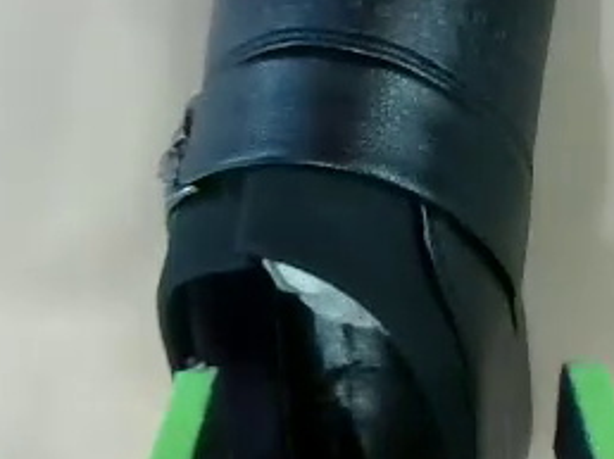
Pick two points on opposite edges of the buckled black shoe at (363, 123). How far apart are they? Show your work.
True size ≈ 6.9 cm
Opposite edges: (189, 109), (533, 138)
Apparent size = sqrt((533 - 189)^2 + (138 - 109)^2) = 345 px
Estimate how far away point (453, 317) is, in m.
0.144
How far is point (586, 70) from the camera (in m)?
0.212
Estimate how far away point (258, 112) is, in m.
0.156
